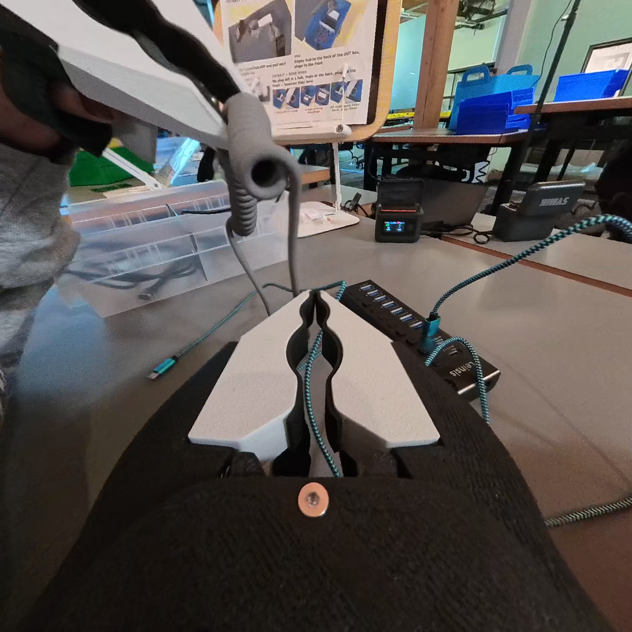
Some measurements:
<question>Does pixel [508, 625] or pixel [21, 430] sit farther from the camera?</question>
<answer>pixel [21, 430]</answer>
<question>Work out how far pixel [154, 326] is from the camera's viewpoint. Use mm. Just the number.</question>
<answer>313</answer>
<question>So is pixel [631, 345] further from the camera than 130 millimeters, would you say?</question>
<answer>yes</answer>
